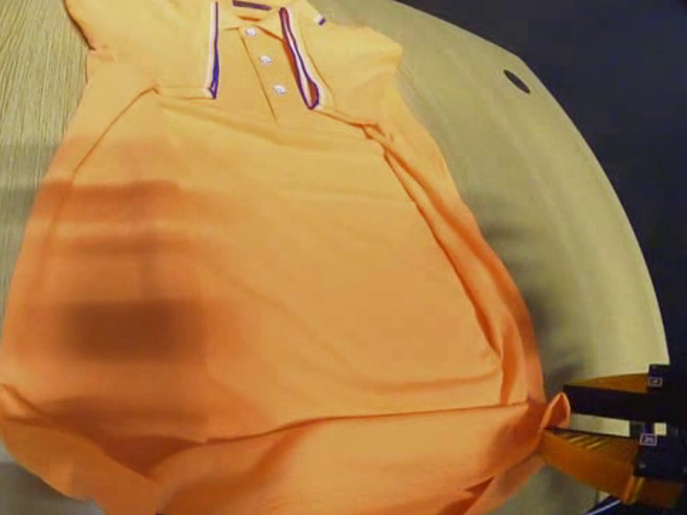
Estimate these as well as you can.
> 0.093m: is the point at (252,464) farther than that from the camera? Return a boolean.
True
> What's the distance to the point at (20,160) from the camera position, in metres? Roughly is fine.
0.22m
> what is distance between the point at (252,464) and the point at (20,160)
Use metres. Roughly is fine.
0.24m
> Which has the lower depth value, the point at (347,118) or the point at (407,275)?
The point at (407,275)
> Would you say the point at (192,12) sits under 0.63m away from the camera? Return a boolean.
True
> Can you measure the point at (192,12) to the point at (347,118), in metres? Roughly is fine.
0.20m
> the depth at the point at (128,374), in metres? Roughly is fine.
0.19m
